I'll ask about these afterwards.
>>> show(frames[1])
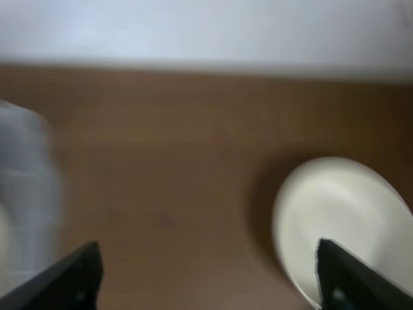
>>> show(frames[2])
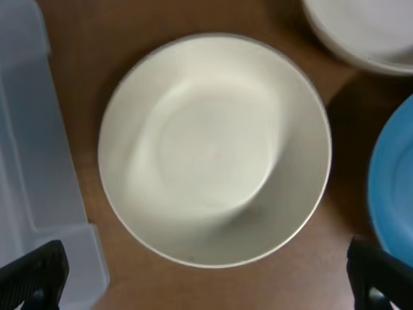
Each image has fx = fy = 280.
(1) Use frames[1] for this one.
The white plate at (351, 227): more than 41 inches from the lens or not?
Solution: no
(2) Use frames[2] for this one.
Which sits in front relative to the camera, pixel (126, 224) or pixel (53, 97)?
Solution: That's pixel (126, 224).
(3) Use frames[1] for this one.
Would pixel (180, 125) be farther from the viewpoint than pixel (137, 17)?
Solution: yes
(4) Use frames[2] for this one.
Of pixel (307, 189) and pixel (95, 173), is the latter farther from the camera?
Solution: yes
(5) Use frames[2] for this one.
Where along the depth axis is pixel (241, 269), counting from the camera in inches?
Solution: Maybe 10.9 inches.
